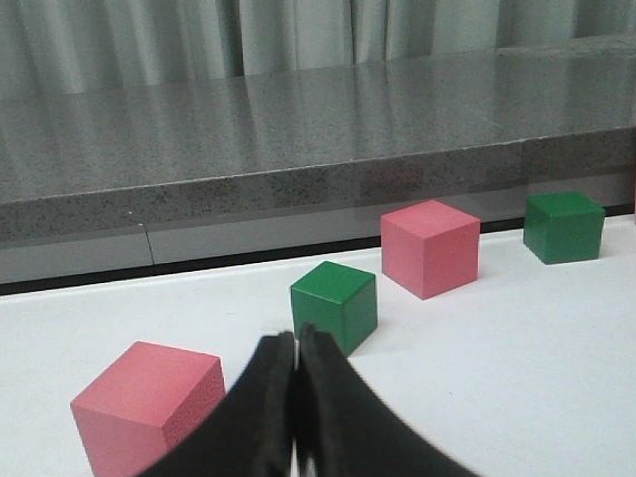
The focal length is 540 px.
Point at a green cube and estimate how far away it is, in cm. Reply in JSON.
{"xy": [335, 304], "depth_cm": 39.2}
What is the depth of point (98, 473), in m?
0.32
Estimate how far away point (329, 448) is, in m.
0.07
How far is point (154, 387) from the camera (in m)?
0.31
